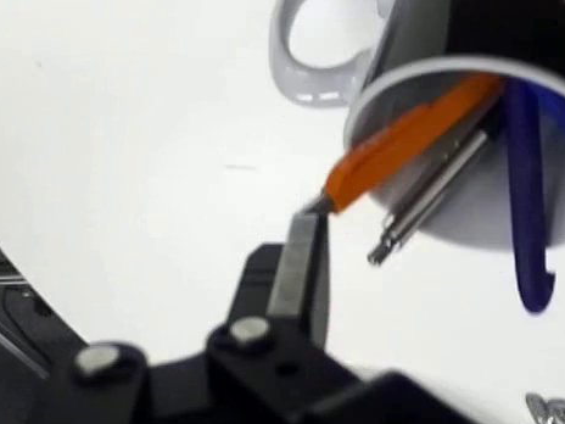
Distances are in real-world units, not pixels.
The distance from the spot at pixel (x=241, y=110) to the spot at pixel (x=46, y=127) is 5.0 in.
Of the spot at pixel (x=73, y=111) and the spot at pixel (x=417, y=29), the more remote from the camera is the spot at pixel (x=73, y=111).
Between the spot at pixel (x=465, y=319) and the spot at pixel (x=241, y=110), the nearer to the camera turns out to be the spot at pixel (x=241, y=110).
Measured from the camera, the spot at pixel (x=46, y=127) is 20.0 in away.
